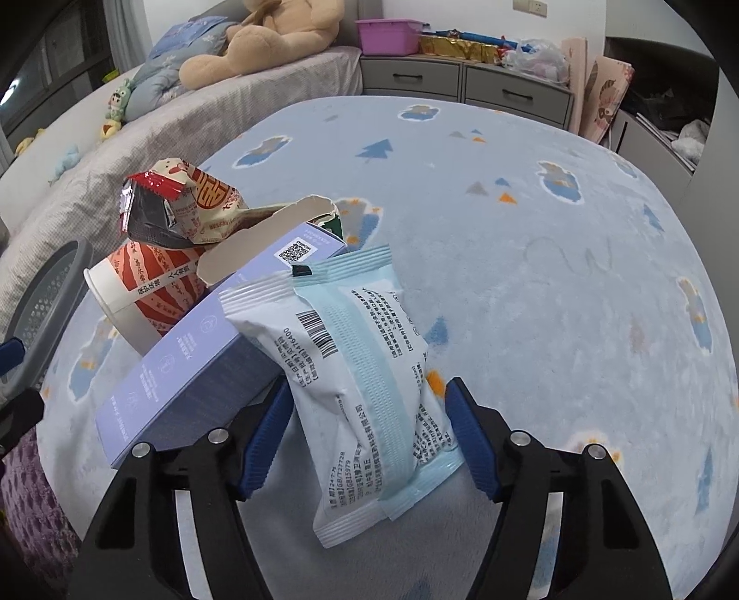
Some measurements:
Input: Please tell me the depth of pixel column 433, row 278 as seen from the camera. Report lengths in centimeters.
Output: 16.3
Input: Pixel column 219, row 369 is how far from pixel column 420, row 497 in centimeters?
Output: 9.6
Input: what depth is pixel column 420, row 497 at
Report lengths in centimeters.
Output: 9.7
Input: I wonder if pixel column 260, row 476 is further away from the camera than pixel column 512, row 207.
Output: No.
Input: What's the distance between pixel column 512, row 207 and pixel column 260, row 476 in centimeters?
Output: 23.9
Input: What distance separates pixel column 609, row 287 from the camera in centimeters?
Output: 15.1
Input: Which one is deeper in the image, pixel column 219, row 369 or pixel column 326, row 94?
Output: pixel column 326, row 94
